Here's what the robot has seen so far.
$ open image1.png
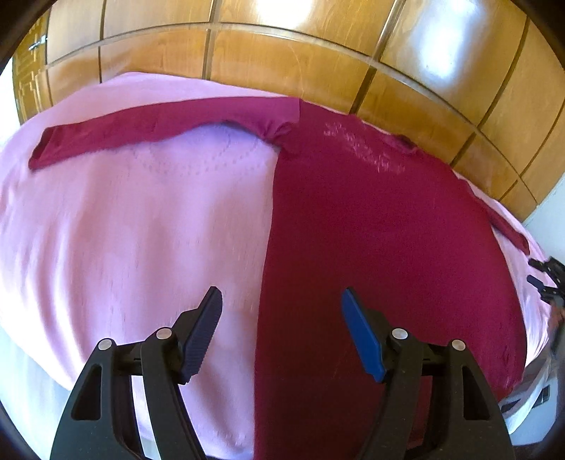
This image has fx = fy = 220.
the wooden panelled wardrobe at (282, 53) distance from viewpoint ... 36.3 cm
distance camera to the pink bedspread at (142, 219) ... 14.7 cm
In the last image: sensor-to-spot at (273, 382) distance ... 10.6 cm
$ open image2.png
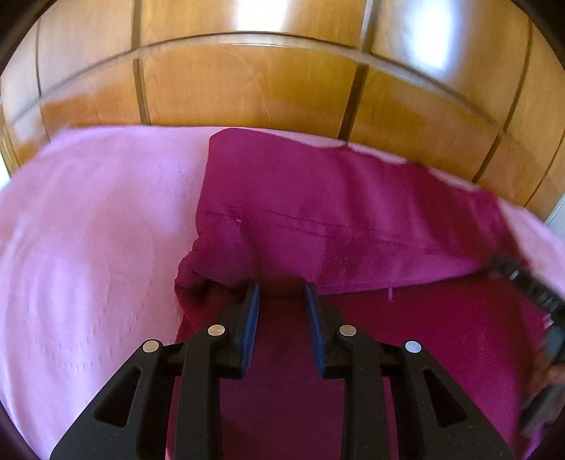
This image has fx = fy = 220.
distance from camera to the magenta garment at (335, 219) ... 14.8 cm
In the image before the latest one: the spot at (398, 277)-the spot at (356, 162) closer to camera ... The spot at (398, 277)
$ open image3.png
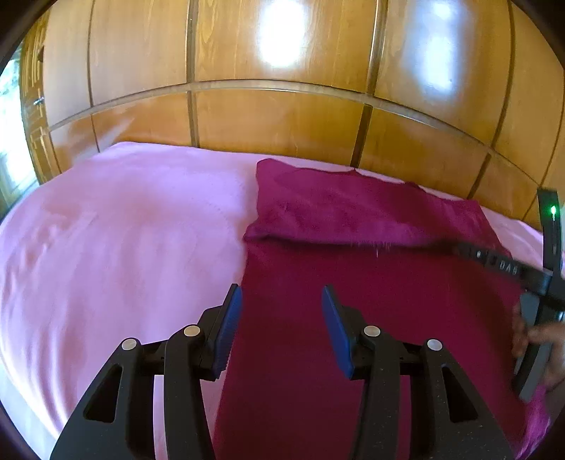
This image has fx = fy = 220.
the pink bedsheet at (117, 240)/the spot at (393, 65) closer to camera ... The pink bedsheet at (117, 240)
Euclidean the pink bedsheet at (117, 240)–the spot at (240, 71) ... 39.7 cm
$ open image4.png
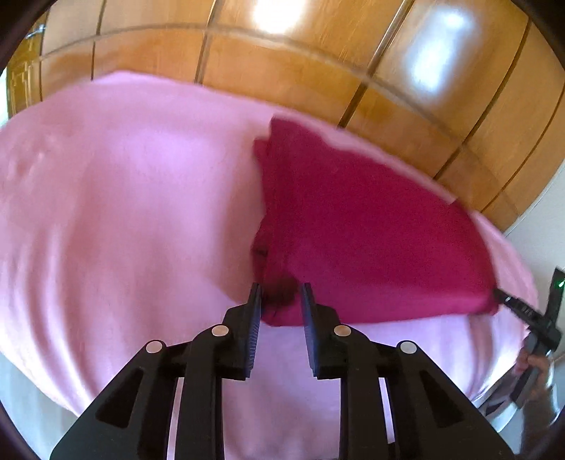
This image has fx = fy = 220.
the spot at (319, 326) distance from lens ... 8.4 cm
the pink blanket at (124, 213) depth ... 16.9 cm
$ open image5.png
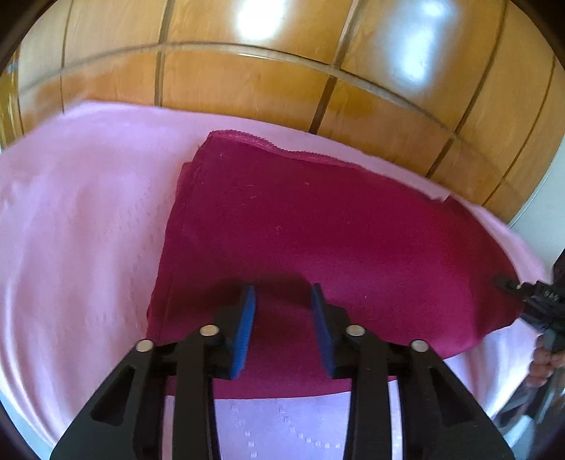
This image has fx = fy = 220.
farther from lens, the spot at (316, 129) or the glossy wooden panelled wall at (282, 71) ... The spot at (316, 129)
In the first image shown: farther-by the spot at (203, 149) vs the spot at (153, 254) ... 7.3 cm
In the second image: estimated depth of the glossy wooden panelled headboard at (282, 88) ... 31.6 cm
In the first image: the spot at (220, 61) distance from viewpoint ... 37.6 cm
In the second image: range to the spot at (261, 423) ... 8.5 cm
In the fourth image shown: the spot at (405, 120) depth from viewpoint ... 45.5 cm
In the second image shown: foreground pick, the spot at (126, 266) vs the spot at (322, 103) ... The spot at (126, 266)
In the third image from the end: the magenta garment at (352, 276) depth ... 21.3 cm
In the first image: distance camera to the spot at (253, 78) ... 42.0 cm
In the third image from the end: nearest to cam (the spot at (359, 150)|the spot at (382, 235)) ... The spot at (382, 235)
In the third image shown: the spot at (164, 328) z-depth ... 15.7 cm
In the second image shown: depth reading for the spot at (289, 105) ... 34.1 cm
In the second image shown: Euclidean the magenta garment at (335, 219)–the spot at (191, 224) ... 11.5 cm
